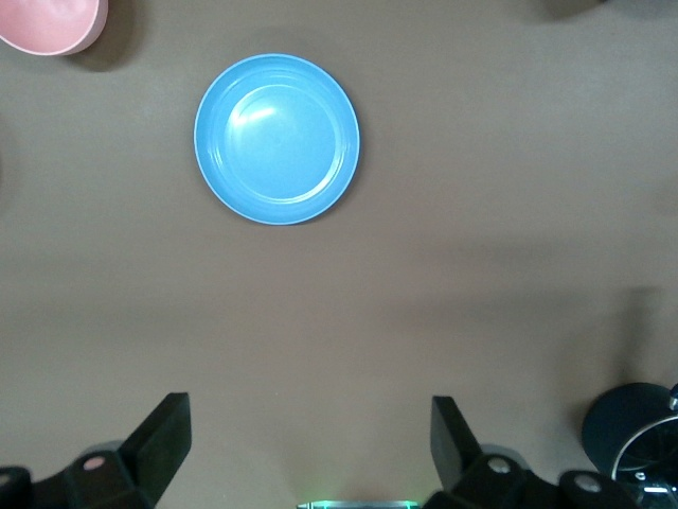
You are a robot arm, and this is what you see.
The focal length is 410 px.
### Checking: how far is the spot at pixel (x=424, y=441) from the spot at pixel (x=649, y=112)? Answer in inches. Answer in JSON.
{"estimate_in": 21.0}

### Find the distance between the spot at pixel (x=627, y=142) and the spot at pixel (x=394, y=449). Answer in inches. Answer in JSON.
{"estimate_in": 20.7}

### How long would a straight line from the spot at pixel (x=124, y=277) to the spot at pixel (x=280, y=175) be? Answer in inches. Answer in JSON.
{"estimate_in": 10.2}

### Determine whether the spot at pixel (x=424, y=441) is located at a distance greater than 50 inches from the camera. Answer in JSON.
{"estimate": false}

